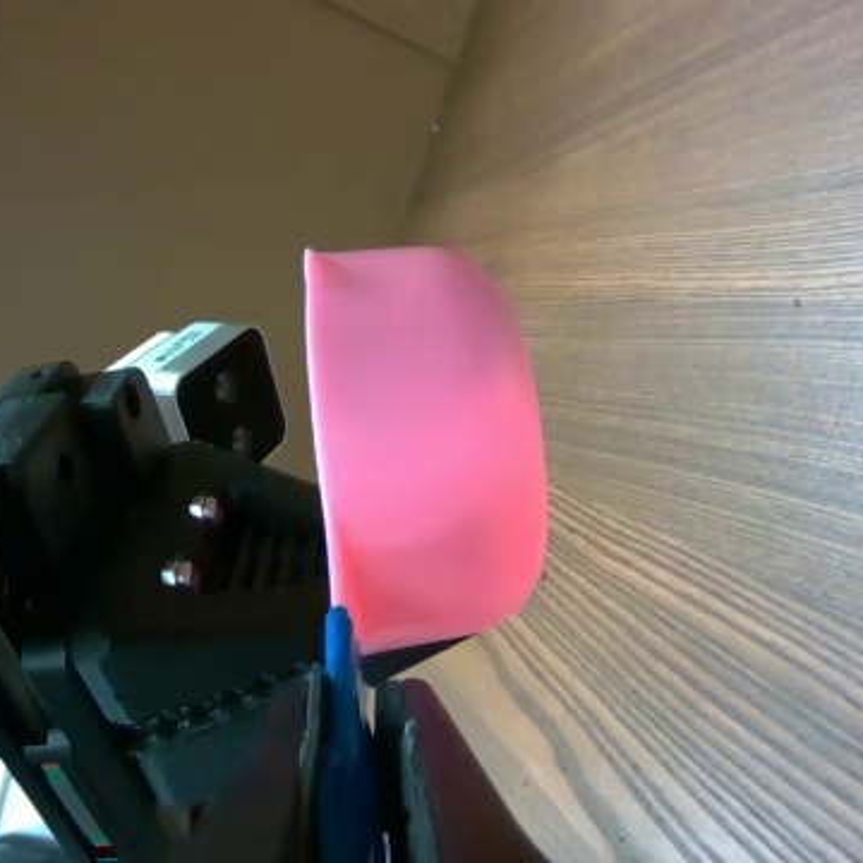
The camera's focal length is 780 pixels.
Ignoring sideways offset, the pink scoop at (427, 423) is ahead of the fingertips along the approach axis by 3 cm.
In my own camera frame, to point at the pink scoop at (427, 423) I have to go up.
For the fingers to line up with the pink scoop at (427, 423), the hand should shift 1 cm to the right.
